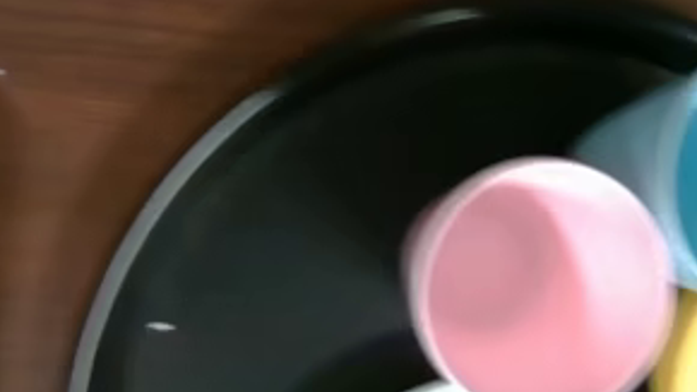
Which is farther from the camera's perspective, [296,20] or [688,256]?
[296,20]

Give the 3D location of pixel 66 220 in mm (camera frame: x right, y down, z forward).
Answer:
(-107, 10, 301)

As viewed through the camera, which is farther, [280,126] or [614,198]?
[280,126]

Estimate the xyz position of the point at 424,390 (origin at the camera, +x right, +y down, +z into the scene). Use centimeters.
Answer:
(2.9, 7.5, 29.6)

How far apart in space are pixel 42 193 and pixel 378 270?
13.1 cm

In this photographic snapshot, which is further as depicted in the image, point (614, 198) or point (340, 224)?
point (340, 224)

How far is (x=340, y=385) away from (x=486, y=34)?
0.486 ft

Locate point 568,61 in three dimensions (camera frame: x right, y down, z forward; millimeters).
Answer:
(87, -53, 310)

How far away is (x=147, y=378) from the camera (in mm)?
300

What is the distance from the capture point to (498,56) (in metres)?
0.308

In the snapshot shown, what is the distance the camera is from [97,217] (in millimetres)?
302

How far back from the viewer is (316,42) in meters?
0.308

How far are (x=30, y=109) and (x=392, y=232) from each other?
0.473 feet

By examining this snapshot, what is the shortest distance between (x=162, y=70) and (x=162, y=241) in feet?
0.212

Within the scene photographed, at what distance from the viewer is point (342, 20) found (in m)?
0.309

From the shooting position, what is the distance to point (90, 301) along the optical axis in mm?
302

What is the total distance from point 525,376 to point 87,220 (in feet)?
0.565

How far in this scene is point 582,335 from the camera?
0.834 feet

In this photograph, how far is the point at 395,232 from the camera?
1.010 ft

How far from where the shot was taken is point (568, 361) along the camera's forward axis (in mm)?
249

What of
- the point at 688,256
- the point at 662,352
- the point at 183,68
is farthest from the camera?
the point at 183,68

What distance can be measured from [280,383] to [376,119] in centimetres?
11.0

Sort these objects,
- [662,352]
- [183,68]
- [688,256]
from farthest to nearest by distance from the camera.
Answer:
[183,68], [662,352], [688,256]
